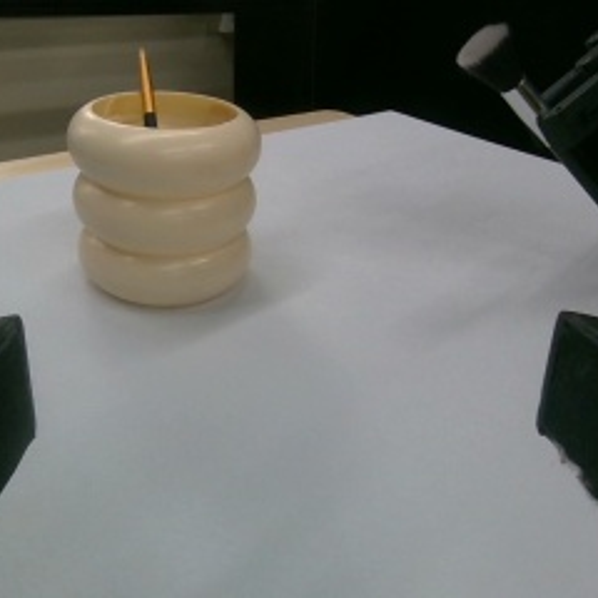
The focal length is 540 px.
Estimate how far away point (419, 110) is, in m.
1.292
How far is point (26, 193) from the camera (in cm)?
42.7
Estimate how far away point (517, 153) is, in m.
0.592
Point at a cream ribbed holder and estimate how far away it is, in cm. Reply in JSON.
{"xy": [163, 185], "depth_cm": 26.0}
